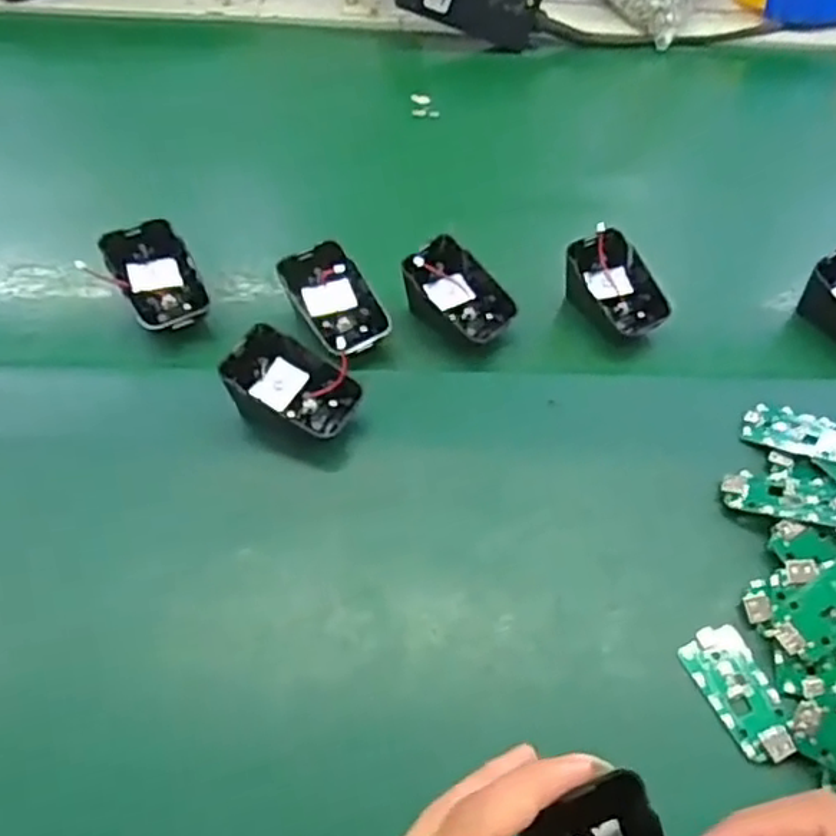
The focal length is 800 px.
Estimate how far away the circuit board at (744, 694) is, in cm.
37.4
